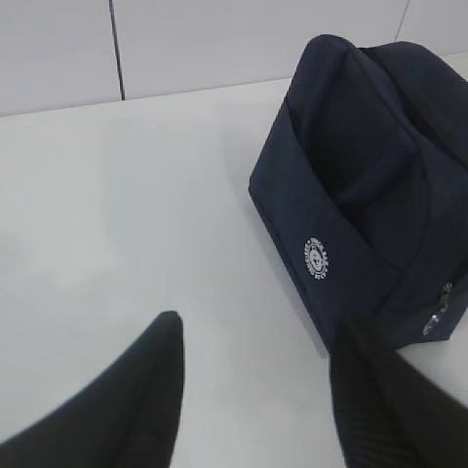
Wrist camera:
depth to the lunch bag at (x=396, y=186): 32.1cm
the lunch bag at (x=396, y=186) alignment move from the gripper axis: right: 9.5cm; down: 2.3cm
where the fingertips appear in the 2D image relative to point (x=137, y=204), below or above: below
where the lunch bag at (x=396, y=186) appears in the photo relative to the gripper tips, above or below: above
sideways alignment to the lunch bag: right: 9.5cm
